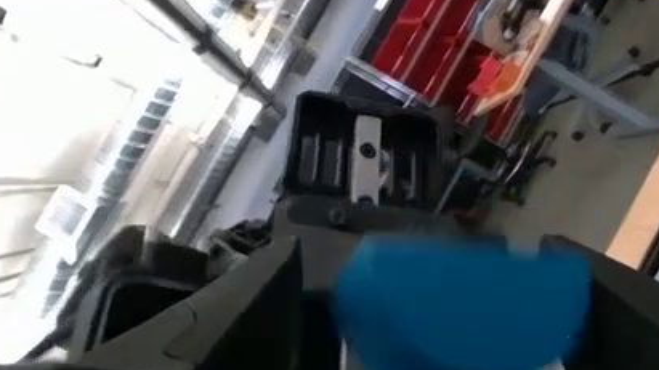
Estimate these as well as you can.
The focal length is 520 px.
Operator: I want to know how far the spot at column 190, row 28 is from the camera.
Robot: Around 2.62 m.
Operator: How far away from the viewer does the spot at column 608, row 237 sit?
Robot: Around 2.22 m.
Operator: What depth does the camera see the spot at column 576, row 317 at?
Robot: Around 0.08 m.
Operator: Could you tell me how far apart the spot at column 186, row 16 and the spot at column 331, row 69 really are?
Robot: Around 2.03 m.
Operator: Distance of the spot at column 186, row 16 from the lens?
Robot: Around 2.52 m.
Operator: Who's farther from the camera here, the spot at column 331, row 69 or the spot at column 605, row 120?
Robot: The spot at column 331, row 69.
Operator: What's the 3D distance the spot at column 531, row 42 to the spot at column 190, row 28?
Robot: Around 1.64 m.
